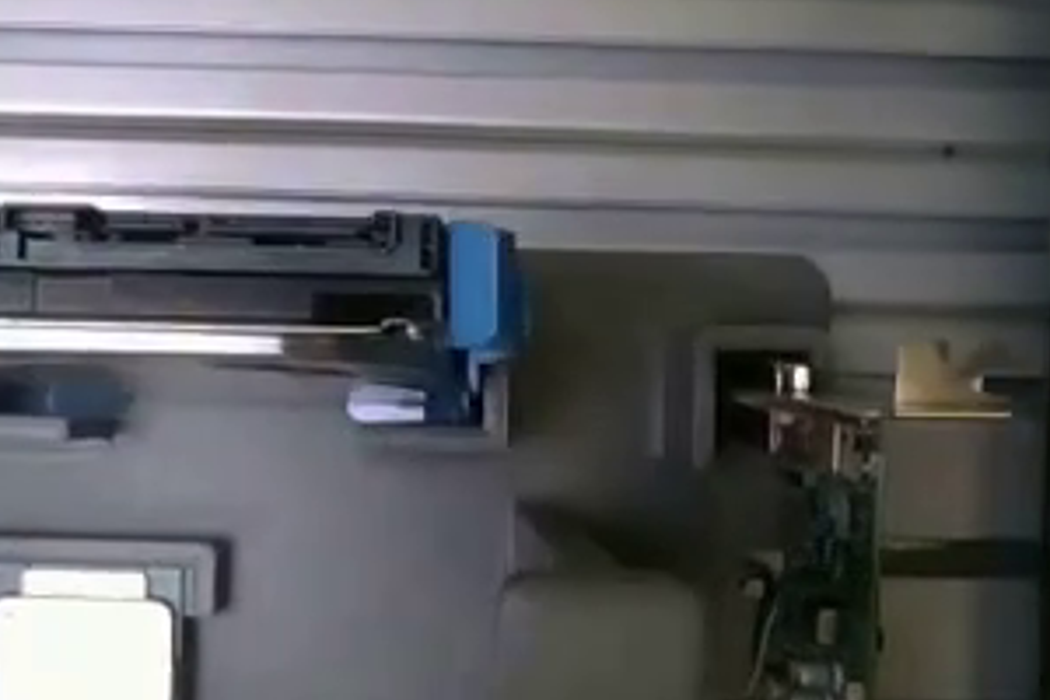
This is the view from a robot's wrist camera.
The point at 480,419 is 4.3 centimetres above the table.
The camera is 33.7 centimetres above the table.
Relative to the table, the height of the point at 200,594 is 1.7 centimetres.
